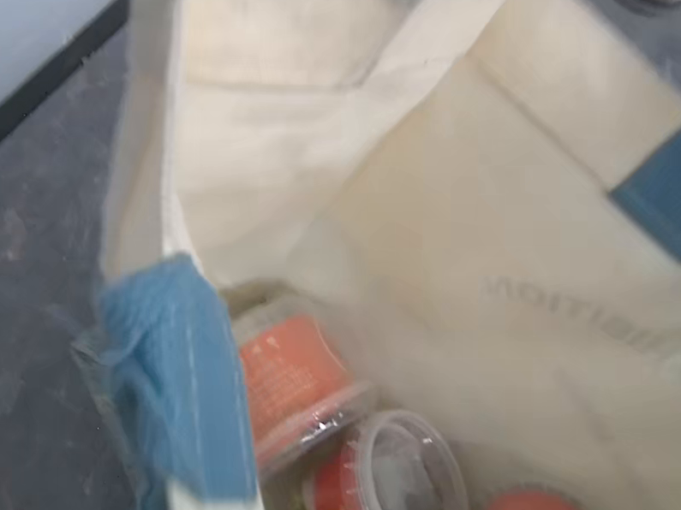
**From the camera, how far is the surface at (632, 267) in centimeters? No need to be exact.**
Roughly 23 cm.

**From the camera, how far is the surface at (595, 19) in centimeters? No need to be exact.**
Roughly 21 cm.

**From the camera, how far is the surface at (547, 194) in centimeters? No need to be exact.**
Roughly 24 cm.

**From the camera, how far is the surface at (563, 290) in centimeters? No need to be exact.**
Roughly 25 cm.

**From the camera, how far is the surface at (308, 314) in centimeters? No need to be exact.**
Roughly 30 cm.

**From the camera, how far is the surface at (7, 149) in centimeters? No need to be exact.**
Roughly 37 cm.

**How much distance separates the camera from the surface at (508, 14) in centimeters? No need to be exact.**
Roughly 22 cm.

